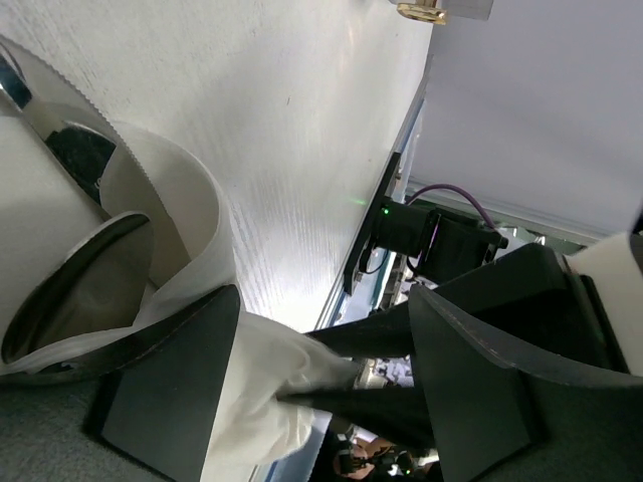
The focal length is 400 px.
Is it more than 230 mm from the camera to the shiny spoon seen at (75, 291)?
No
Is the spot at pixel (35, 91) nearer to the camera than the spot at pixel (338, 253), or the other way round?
Looking at the spot at pixel (338, 253) and the spot at pixel (35, 91), the camera sits closer to the spot at pixel (35, 91).
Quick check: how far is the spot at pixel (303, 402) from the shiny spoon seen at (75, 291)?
The spot at pixel (303, 402) and the shiny spoon seen at (75, 291) sit about 117 mm from each other.
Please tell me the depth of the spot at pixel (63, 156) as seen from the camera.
In this image, the depth of the spot at pixel (63, 156) is roughly 82 mm.
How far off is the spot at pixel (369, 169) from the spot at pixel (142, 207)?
In the real scene, the spot at pixel (142, 207) and the spot at pixel (369, 169) are separated by 342 mm, point to point.
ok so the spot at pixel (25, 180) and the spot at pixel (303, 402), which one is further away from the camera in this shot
From the camera's viewpoint, the farther of the spot at pixel (25, 180) and the spot at pixel (303, 402) is the spot at pixel (303, 402).
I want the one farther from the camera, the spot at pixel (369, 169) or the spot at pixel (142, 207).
Of the spot at pixel (369, 169) and the spot at pixel (142, 207), the more remote from the camera is the spot at pixel (369, 169).
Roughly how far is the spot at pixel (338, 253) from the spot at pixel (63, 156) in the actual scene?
The direct distance between the spot at pixel (338, 253) and the spot at pixel (63, 156) works out to 325 mm.
